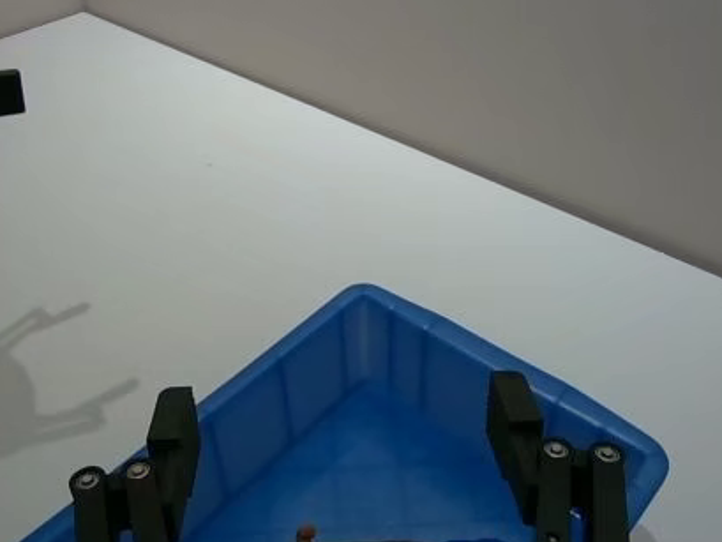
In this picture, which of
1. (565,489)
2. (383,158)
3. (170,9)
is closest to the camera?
(565,489)

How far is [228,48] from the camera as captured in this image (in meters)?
0.746

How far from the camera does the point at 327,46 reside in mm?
644

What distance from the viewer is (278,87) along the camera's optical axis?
72.2cm

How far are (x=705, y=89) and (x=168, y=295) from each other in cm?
38.2

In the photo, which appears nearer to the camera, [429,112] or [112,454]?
[112,454]

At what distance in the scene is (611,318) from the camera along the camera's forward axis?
1.533 feet

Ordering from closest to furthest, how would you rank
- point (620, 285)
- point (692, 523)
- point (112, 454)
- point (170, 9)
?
point (692, 523), point (112, 454), point (620, 285), point (170, 9)

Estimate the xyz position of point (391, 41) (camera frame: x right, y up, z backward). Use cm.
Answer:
(2.6, 19.8, -59.1)

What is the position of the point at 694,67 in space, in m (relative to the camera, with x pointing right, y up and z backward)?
(0.209, 0.128, -0.439)

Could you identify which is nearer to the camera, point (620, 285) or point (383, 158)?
point (620, 285)

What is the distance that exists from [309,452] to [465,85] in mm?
327

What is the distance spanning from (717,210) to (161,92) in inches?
20.90

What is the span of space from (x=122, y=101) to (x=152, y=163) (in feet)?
0.430

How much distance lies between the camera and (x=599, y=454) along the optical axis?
0.153m

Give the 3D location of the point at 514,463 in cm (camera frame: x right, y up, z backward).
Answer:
(3.4, -4.2, -15.8)

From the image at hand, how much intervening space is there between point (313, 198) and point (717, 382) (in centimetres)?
31.6

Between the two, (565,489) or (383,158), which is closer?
(565,489)

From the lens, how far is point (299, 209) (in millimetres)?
565

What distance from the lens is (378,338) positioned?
1.302 ft

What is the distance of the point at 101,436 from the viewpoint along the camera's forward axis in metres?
0.401

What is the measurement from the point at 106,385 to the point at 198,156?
264mm

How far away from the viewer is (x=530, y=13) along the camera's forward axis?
1.617 feet
